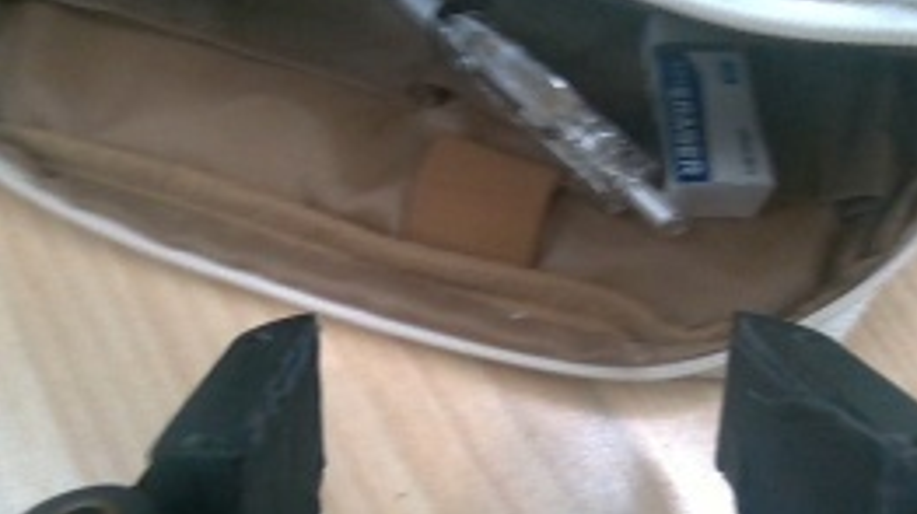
Question: Hey, how wide's the white eraser? (Unit: millimetres)
Answer: 18

Question: farther from camera: the white eraser or the case?
Answer: case

